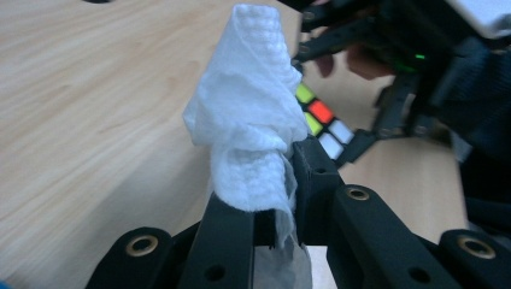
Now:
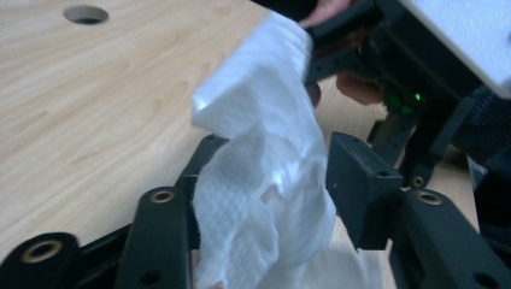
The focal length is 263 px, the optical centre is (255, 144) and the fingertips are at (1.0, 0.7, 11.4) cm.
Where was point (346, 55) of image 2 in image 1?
[360, 24]
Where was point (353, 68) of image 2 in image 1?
[365, 36]
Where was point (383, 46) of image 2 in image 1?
[392, 14]
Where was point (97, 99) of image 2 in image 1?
[114, 75]
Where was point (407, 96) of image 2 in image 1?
[411, 57]
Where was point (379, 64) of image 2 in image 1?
[387, 31]
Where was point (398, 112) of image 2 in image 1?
[402, 73]
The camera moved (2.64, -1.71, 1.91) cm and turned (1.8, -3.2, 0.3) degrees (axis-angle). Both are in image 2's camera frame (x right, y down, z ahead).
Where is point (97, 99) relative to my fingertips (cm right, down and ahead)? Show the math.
Same point in image 1: (114, 75)
Lens distortion: small
Without the rotation = (114, 75) rotated by (-1.8, 3.2, -0.3) degrees = (133, 86)
Parallax in x = 133 − 97 = 36 px
Pixels from centre = 133 − 255 = -122 px
Depth = (focal length × move right − pixels from centre × move ahead) ÷ parallax = (263 × 2.64 − (-122) × 1.91) ÷ 36 = (694.32 − (-233.02)) ÷ 36 = 927.34 ÷ 36 = 25.8 cm
Right of the camera ≈ -15.7 cm
Down from the camera ≈ -4.5 cm
From the fingertips = (right, down, depth) − fingertips = (-15.7, -4.5, 25.8) − (1.0, 0.7, 11.4) = (-16.7, -5.2, 14.4) cm
Between the fingers? no
